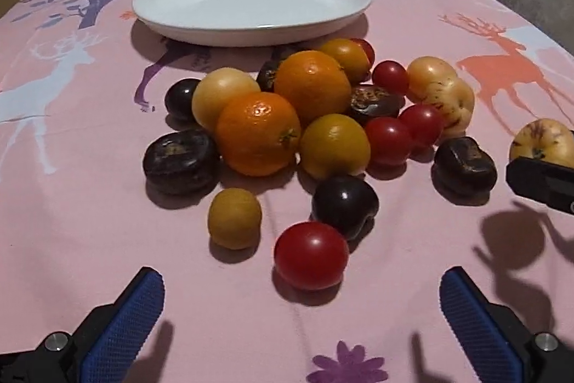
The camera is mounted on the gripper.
<question>Suppose a robot must pull the small red tomato @ column 389, row 139, not push it, so it lines up with the image centre. Which side of the small red tomato @ column 389, row 139 should the gripper hold, left or right?</question>
<answer>Left</answer>
<question>Which half of the frame is the better place to drop a tool that must not touch the small red tomato @ column 389, row 139, right or left?</question>
<answer>Left</answer>
